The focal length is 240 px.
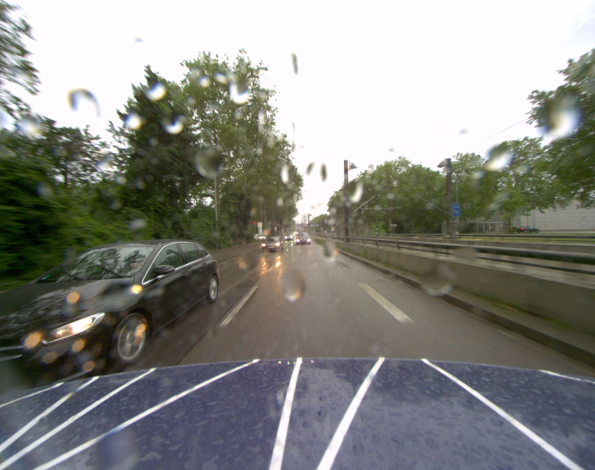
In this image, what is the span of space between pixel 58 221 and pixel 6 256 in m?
1.55

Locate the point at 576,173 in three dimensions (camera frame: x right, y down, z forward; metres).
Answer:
(29.24, -6.37, 25.29)

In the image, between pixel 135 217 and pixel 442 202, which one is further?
pixel 442 202

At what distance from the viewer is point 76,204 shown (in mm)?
8883

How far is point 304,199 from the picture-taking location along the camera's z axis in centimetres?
6543

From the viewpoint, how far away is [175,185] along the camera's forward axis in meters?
18.0

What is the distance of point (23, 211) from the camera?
769 centimetres

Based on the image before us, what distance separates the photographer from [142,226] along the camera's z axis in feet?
43.2

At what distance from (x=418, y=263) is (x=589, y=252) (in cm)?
811

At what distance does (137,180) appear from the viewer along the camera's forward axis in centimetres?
1386

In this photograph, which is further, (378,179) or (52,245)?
(378,179)

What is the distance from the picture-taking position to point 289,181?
41.5m

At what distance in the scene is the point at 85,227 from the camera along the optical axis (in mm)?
10713

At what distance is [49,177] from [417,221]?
75.1 m

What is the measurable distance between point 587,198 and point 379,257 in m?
38.7

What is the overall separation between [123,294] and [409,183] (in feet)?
207

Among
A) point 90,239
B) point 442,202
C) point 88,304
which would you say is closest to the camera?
point 88,304

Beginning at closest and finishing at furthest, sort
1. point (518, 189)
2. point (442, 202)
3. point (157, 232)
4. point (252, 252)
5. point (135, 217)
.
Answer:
1. point (135, 217)
2. point (157, 232)
3. point (252, 252)
4. point (518, 189)
5. point (442, 202)

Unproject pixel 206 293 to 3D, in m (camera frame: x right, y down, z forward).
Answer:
(-1.97, 1.26, 5.28)

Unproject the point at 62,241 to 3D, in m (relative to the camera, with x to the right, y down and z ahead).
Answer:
(-8.51, 0.23, 8.91)

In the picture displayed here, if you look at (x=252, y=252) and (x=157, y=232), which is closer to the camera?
(x=157, y=232)

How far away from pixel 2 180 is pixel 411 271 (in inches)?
511

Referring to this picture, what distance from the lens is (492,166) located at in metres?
42.6
